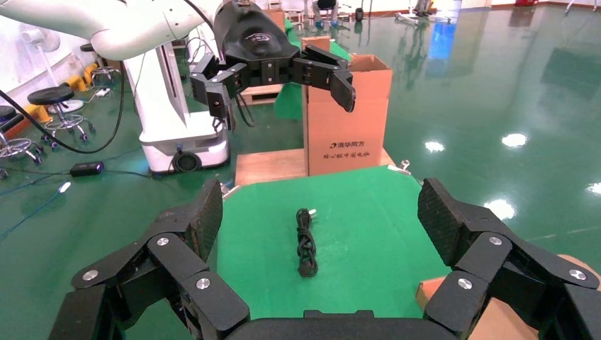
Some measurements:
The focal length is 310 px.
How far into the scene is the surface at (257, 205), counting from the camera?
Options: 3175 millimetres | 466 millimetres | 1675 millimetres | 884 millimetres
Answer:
884 millimetres
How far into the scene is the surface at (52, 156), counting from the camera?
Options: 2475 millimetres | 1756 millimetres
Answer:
2475 millimetres
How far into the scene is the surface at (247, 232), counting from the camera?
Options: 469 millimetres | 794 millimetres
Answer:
794 millimetres
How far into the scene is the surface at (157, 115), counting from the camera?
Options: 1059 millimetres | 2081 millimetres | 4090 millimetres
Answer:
2081 millimetres
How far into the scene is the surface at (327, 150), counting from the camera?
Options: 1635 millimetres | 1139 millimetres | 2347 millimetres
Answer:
1635 millimetres
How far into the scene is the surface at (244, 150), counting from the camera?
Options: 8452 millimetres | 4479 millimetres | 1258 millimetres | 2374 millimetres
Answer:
2374 millimetres
